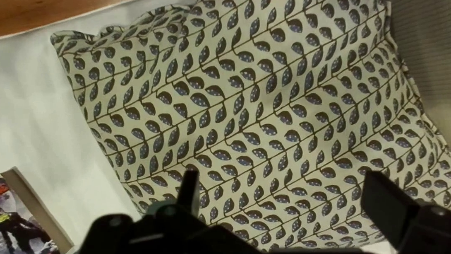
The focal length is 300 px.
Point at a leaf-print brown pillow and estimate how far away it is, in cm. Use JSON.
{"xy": [244, 112], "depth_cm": 34.0}
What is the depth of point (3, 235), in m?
0.516
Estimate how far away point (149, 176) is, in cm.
36.3
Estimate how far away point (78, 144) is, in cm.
51.3
